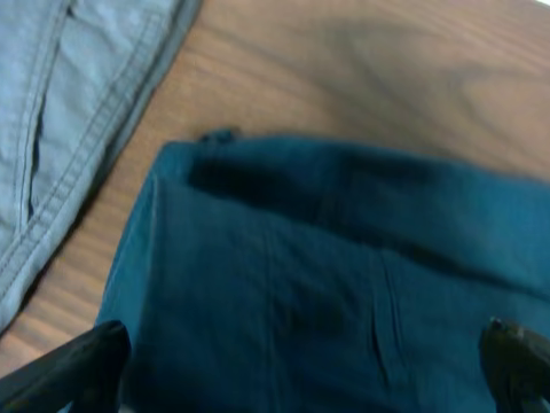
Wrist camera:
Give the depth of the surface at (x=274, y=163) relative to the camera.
230 mm
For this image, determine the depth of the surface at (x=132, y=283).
211 mm
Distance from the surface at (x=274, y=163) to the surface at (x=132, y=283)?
106 mm
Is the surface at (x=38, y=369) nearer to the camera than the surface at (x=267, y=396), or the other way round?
the surface at (x=38, y=369)
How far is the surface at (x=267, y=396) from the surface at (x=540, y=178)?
224 mm
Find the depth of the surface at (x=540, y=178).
237 mm
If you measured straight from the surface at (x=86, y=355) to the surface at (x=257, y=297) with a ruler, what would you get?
138 mm
